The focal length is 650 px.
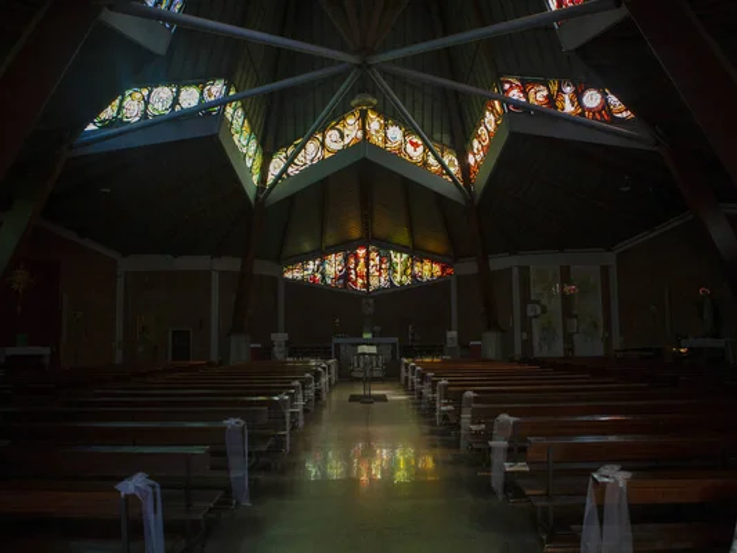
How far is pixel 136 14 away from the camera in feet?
29.0

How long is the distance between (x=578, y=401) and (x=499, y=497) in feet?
5.65

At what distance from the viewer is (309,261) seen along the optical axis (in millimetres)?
25566

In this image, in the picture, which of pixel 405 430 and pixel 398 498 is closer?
pixel 398 498

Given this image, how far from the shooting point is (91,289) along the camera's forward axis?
19798mm

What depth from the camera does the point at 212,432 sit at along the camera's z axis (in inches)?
164

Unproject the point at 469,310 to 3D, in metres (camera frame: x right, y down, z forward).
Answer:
(3.77, 1.26, 24.21)

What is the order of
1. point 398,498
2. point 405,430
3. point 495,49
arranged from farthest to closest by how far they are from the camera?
point 495,49, point 405,430, point 398,498

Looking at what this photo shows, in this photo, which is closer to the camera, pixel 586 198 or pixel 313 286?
pixel 586 198

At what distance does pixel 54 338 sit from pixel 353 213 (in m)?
11.0

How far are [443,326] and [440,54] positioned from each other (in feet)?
34.5

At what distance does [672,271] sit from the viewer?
18265 millimetres

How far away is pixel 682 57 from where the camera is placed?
24.1 feet

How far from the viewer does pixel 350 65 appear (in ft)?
45.2

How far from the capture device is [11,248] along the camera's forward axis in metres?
11.1

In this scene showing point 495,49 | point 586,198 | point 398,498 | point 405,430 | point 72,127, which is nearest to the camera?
point 398,498

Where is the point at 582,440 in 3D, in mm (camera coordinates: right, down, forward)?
(1169, 894, 3543)

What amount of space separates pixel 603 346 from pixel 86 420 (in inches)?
780

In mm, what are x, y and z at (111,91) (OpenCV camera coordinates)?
(-4387, -3148, 11031)

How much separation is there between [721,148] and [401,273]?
1878cm

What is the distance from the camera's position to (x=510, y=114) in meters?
15.3

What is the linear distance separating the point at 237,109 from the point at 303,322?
10.5m

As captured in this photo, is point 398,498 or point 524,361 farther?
point 524,361
